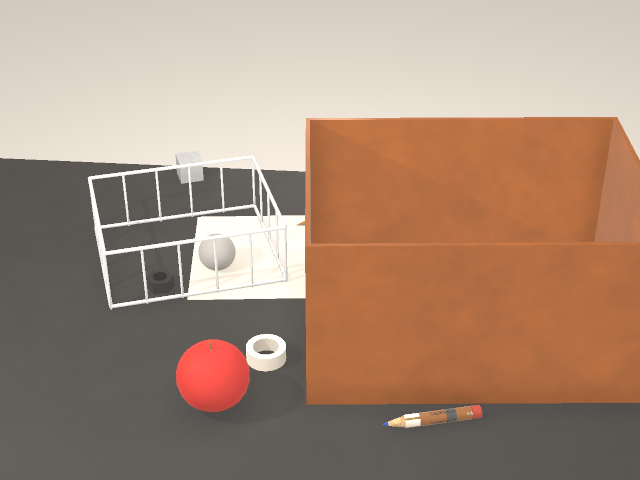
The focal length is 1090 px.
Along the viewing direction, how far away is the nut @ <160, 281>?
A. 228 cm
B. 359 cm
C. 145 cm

C. 145 cm

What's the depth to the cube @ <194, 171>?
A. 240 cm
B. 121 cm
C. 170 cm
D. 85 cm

C. 170 cm

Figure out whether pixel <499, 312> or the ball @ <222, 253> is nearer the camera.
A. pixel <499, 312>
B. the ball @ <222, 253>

A. pixel <499, 312>

